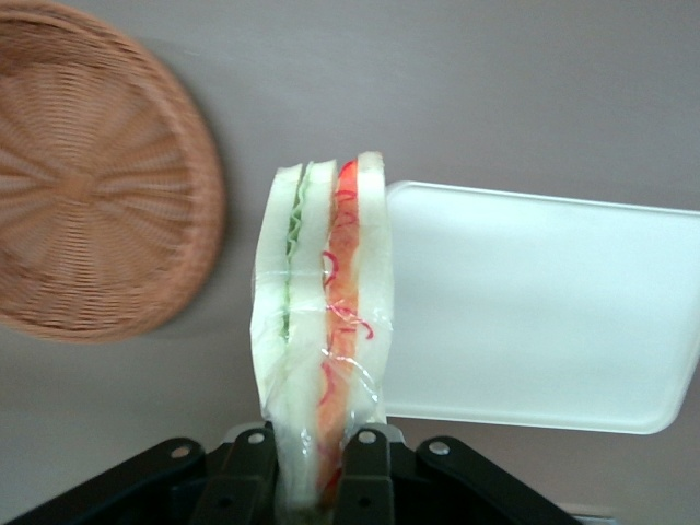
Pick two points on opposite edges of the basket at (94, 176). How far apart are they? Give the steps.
Real size ≈ 27.3 cm
Edge pixels: (113, 28), (113, 339)
Size in pixels = 339 - 28 = 311 px
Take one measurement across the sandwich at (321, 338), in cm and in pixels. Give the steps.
Real size ≈ 4.4 cm
Edge pixels: (252, 338), (391, 338)
Size in pixels = 391 - 252 = 139 px
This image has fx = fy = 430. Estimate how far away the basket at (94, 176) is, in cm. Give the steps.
Distance = focal length * real size / size in pixels = 430 * 27.3 / 311 = 37.7 cm
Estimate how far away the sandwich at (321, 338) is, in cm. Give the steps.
Distance = focal length * real size / size in pixels = 430 * 4.4 / 139 = 13.6 cm
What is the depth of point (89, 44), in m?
0.346
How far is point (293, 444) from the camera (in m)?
0.118
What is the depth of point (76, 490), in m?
0.096
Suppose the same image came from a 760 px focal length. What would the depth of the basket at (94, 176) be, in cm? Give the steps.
Distance = focal length * real size / size in pixels = 760 * 27.3 / 311 = 66.7 cm
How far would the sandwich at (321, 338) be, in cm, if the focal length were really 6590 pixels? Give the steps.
Distance = focal length * real size / size in pixels = 6590 * 4.4 / 139 = 208.6 cm
